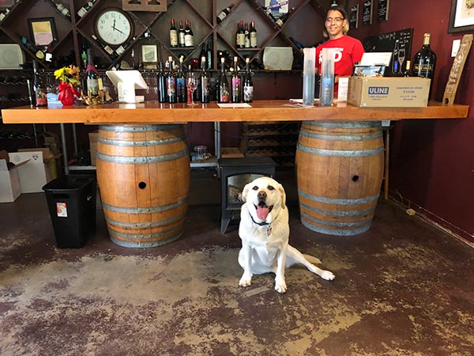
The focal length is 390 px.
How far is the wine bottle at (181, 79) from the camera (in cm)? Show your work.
Endpoints: (181, 55), (181, 102)
Physical size ≈ 36.4 cm
Apparent size = 102 - 55 = 47 px
Distance from the camera = focal length · physical size / apparent size = 390 · 36.4 / 47 = 302.0 cm
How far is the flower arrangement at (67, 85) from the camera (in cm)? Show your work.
Endpoints: (65, 66), (72, 105)
Physical size ≈ 27.8 cm
Apparent size = √((72 - 65)² + (105 - 66)²) = 40 px
Distance from the camera = focal length · physical size / apparent size = 390 · 27.8 / 40 = 271.1 cm
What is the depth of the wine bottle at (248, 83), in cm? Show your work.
Endpoints: (248, 57), (247, 103)
Physical size ≈ 34.9 cm
Apparent size = √((248 - 247)² + (103 - 57)²) = 46 px
Distance from the camera = focal length · physical size / apparent size = 390 · 34.9 / 46 = 295.9 cm
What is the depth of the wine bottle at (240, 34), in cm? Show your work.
Endpoints: (240, 20), (240, 48)
Physical size ≈ 33.6 cm
Apparent size = 48 - 20 = 28 px
Distance from the camera = focal length · physical size / apparent size = 390 · 33.6 / 28 = 468.0 cm
